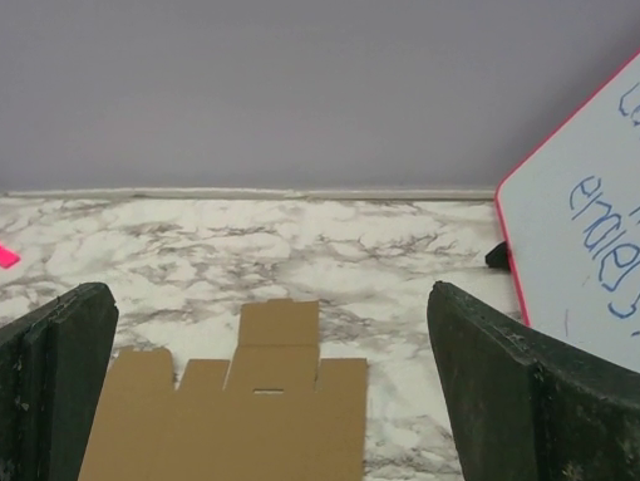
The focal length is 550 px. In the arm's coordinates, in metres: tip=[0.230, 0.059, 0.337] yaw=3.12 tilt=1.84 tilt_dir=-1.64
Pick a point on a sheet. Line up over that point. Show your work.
Sheet: pixel (230, 435)
Spot straight below the gripper: below the picture
Offset right in the picture ≈ -0.106 m
Offset up in the picture ≈ 0.187 m
Picture right, in the arm's axes = (cos(yaw), sin(yaw)) = (cos(3.12), sin(3.12)) = (-1.000, 0.022)
Picture up, in the arm's axes = (-sin(yaw), cos(yaw)) = (-0.022, -1.000)
Move = offset right * picture right + offset up * picture up = -0.106 * (-1.000, 0.022) + 0.187 * (-0.022, -1.000) = (0.102, -0.189) m
New position = tip + move = (0.230, 0.059) + (0.102, -0.189) = (0.332, -0.130) m
Length of the move = sqrt(0.102^2 + (-0.189)^2) = 0.215 m
Already lined up (within 0.02 m)? 0.215 >= 0.02, so no
